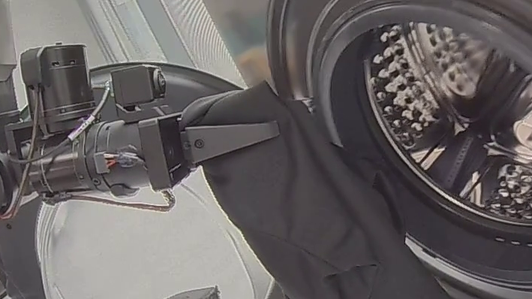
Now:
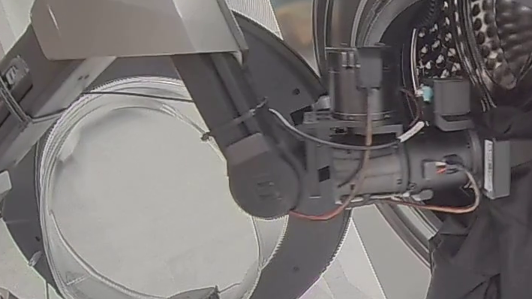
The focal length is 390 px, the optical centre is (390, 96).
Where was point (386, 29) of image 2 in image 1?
[335, 63]
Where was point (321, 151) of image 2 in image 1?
moved
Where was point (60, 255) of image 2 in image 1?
out of view
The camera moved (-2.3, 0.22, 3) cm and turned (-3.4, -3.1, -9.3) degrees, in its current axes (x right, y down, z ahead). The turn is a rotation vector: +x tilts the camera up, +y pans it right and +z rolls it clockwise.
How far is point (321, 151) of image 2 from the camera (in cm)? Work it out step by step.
In image 1: it moved, so can't triangulate
Depth ≈ 28.7 cm
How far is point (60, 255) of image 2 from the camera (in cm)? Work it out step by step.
In image 1: out of view, so can't triangulate
Depth ≈ 32.3 cm
